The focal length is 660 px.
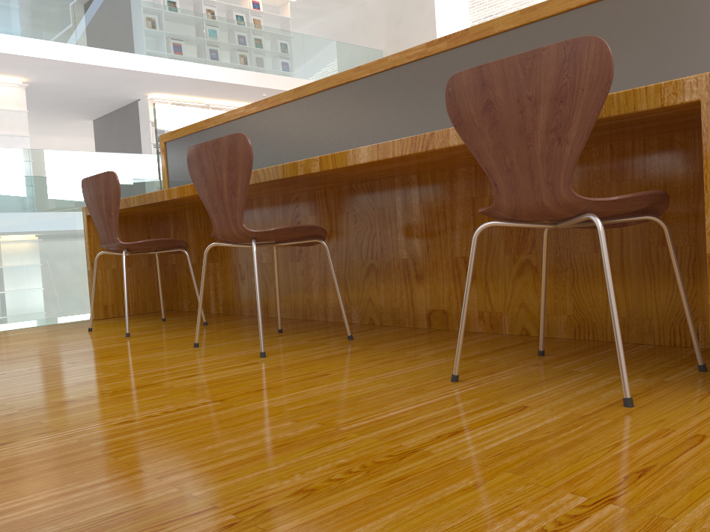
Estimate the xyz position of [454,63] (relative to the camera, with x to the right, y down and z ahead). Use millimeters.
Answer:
(344, -697, 2283)

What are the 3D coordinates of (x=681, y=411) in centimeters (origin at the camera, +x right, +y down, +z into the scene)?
(57, 26, 115)

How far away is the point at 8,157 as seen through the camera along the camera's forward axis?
7.84 m

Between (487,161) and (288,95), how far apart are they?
1.73m

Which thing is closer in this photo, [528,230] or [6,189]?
[528,230]

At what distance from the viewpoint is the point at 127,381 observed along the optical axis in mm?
1771

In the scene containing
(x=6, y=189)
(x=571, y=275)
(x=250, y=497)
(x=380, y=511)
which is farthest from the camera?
(x=6, y=189)

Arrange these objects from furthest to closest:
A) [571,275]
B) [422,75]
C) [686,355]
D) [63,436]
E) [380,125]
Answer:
[380,125]
[422,75]
[571,275]
[686,355]
[63,436]

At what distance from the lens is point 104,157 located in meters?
8.59

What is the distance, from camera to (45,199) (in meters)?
3.44

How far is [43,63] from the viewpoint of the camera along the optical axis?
8.21m

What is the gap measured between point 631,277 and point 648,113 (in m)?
0.61

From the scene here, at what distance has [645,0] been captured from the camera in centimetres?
179

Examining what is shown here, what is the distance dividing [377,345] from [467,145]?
33.1 inches

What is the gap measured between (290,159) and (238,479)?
2.19 meters

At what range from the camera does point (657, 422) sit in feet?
3.61

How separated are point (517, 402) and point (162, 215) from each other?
9.71 feet

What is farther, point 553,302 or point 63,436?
point 553,302

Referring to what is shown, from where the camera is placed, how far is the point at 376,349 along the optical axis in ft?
6.61

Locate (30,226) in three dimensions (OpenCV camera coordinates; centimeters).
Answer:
(-164, -20, 338)

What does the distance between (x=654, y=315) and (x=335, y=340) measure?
100cm

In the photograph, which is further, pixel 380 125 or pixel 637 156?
pixel 380 125

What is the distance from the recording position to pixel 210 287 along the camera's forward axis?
11.5 feet
